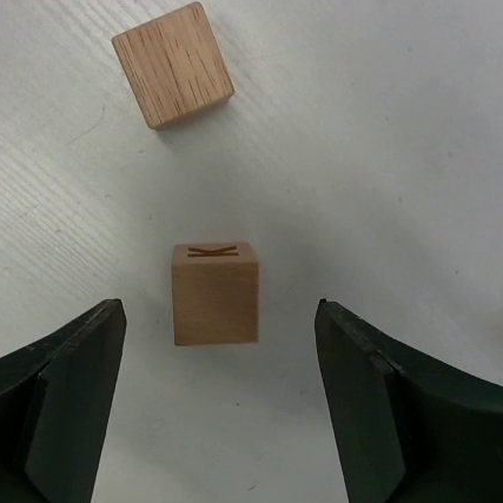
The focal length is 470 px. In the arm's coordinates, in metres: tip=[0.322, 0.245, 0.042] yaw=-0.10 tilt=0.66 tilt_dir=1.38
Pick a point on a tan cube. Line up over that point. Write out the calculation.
Tan cube: at (214, 276)
Going straight down, the gripper lands at: (216, 303)
Offset right in the picture: about 0.000 m
Offset up in the picture: about 0.010 m
Picture right, in the arm's axes = (cos(yaw), sin(yaw)) = (cos(-0.10), sin(-0.10)) = (0.995, -0.100)
Picture up, in the arm's axes = (-sin(yaw), cos(yaw)) = (0.100, 0.995)
Move = offset right * picture right + offset up * picture up = 0.000 * (0.995, -0.100) + 0.010 * (0.100, 0.995) = (0.001, 0.010) m
Target = tip + move = (0.322, 0.245) + (0.001, 0.010) = (0.323, 0.255) m
Distance to move = sqrt(0.001^2 + 0.010^2) = 0.010 m
Lined up before moving (within 0.02 m)? 0.010 < 0.02, so yes
